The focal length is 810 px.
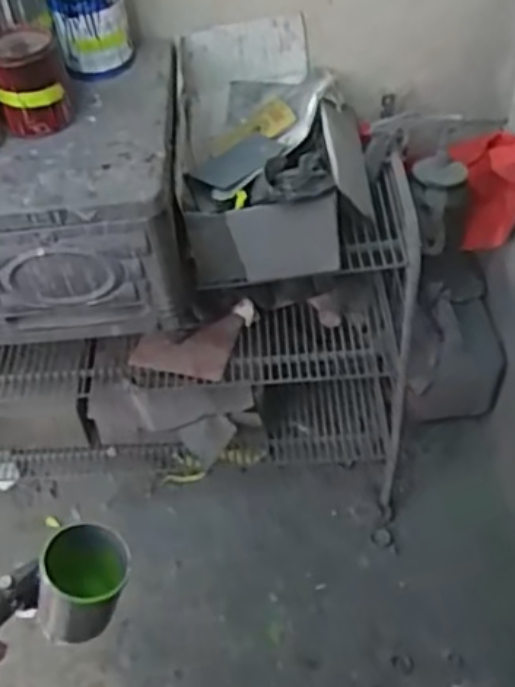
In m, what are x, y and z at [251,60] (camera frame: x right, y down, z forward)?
(-0.009, -0.456, 1.287)

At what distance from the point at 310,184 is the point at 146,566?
2.869ft

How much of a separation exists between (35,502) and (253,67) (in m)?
0.983

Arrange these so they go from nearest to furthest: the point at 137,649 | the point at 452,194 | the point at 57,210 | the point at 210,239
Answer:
the point at 57,210, the point at 210,239, the point at 452,194, the point at 137,649

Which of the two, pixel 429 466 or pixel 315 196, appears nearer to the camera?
pixel 315 196

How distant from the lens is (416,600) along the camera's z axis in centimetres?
148.6

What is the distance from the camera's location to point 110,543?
2.506ft

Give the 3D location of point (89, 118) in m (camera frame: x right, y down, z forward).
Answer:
(-0.228, -0.305, 1.082)

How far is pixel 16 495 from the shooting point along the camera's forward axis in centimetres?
169.1

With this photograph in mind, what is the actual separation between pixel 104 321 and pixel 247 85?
476mm

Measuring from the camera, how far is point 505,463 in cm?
158.5

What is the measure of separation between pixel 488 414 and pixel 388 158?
24.43 inches

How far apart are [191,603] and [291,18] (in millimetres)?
1041

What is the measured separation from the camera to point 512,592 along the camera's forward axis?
145.5 cm

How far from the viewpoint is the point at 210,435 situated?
4.903ft

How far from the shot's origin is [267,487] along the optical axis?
172.1 centimetres

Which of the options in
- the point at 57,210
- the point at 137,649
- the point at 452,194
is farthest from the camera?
the point at 137,649

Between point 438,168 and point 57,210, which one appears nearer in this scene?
point 57,210

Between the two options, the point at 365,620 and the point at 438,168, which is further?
the point at 365,620

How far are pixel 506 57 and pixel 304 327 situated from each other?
1.860ft

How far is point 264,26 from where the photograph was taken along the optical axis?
1.264 m

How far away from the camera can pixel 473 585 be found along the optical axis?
1475 millimetres

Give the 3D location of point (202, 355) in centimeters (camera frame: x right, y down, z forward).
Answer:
(-9.7, 2.0, 141.3)
